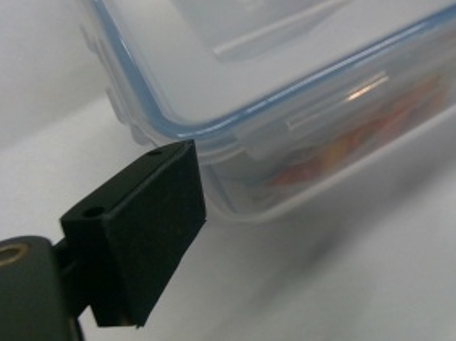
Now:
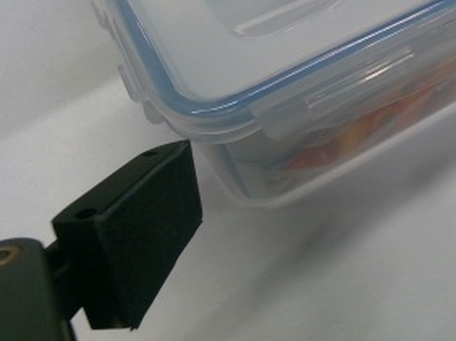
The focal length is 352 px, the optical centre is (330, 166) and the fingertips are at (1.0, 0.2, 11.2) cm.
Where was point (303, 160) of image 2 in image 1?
[286, 177]
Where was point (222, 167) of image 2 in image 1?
[208, 185]
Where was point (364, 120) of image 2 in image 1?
[345, 137]
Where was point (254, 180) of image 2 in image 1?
[240, 197]
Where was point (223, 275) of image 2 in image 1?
[215, 290]
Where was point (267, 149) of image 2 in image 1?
[251, 168]
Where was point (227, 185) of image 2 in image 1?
[213, 201]
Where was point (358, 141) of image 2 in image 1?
[340, 157]
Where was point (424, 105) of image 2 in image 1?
[404, 122]
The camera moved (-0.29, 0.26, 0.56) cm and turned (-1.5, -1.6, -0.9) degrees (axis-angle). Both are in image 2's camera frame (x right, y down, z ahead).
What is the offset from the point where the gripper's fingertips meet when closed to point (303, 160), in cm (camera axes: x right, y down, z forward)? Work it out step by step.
In image 1: (286, 177)
Lens distortion: small
Without the rotation = (286, 177) rotated by (1.5, 1.6, 0.9) degrees = (296, 167)
Shift in x = 296 - 303 = -7 px, too small to triangulate
Depth by eye ~ 13.8 cm
Right of the camera = (x - centre x) * depth / focal length = (303 - 330) * 13.8 / 352 = -1.1 cm
Down from the camera = (y - centre y) * depth / focal length = (160 - 166) * 13.8 / 352 = -0.2 cm
From the fingertips = (right, down, depth) - fingertips = (-1.1, -0.2, 13.8) - (1.0, 0.2, 11.2) = (-2.1, -0.4, 2.6) cm
Would closing now pinch that exact spot? no
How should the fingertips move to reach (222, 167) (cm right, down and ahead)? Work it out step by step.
In image 1: (208, 185)
Lens distortion: small
Without the rotation = (208, 185) rotated by (1.5, 1.6, 0.9) degrees = (219, 174)
Shift in y = 174 - 167 = 7 px, too small to triangulate
Depth by eye ~ 12.8 cm
Right of the camera = (x - centre x) * depth / focal length = (222 - 330) * 12.8 / 352 = -3.9 cm
Down from the camera = (y - centre y) * depth / focal length = (167 - 166) * 12.8 / 352 = 0.0 cm
From the fingertips = (right, down, depth) - fingertips = (-3.9, 0.0, 12.8) - (1.0, 0.2, 11.2) = (-4.9, -0.2, 1.6) cm
Would closing now pinch that exact spot? no
